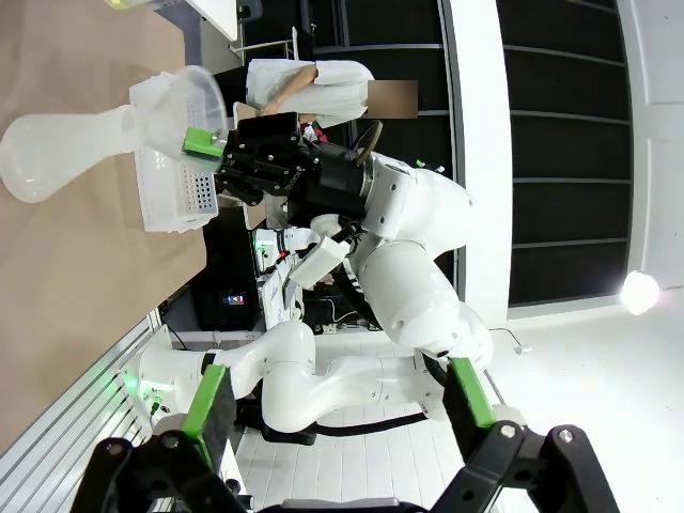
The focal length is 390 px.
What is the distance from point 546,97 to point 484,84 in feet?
2.872

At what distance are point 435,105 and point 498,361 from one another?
3.009 m

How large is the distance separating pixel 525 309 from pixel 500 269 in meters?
0.700

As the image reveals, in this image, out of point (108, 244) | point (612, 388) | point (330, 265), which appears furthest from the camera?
point (612, 388)

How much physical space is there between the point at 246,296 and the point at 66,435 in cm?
225.9

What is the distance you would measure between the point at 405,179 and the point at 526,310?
16.116ft

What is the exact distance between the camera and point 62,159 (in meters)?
0.310

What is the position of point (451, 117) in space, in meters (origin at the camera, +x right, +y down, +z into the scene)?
(1.312, -1.739, 4.213)

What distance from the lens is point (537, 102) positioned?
13.048 feet

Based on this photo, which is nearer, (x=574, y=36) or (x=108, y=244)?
(x=108, y=244)

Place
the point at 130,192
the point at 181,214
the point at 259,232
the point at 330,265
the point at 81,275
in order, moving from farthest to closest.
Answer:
the point at 259,232 > the point at 181,214 > the point at 130,192 > the point at 81,275 > the point at 330,265

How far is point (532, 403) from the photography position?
3.016 metres

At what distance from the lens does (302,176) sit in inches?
14.42

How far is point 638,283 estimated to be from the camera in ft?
8.150

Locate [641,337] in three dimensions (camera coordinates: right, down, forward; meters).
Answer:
(3.484, 0.842, 3.441)

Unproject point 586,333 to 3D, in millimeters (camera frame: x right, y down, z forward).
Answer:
(2891, 820, 3859)

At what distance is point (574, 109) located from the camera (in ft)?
13.040

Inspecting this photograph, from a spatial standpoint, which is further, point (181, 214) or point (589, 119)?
point (589, 119)

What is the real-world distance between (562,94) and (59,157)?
514.4 centimetres

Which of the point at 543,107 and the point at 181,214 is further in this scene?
the point at 543,107

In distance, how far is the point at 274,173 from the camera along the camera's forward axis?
363mm

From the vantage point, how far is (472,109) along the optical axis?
3.972m

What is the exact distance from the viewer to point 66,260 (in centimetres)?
41.3
